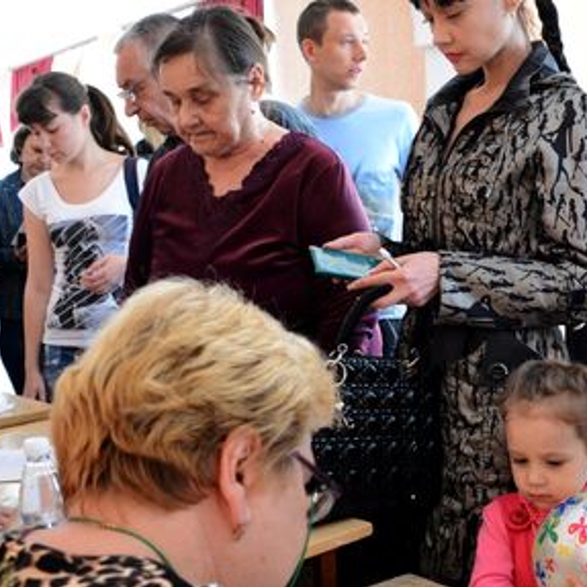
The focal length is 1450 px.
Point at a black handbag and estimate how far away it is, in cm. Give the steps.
Location: (381, 430)
Opposite edges: (369, 291), (389, 518)
Size in the image = sqrt((389 - 369)^2 + (518 - 291)^2) = 228 px
Real size: about 33.8 cm
Distance from the camera = focal length * real size / size in the image = 1450 * 33.8 / 228 = 215.0 cm
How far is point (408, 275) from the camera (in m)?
2.07
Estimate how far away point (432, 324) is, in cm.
217.4
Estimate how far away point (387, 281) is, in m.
2.08
